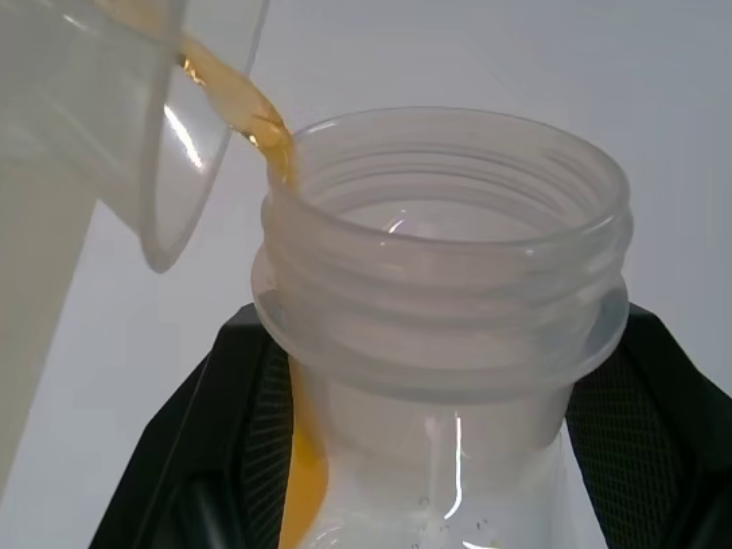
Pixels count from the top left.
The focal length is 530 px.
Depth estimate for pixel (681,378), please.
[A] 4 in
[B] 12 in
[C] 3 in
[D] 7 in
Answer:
C
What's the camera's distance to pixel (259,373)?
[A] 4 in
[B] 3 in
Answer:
B
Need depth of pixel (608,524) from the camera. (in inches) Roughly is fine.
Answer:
3 in
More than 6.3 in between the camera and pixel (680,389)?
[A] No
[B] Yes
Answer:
A
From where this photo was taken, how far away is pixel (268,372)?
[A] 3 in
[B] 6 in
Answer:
A
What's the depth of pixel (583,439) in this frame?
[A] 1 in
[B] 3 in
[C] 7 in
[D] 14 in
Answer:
B
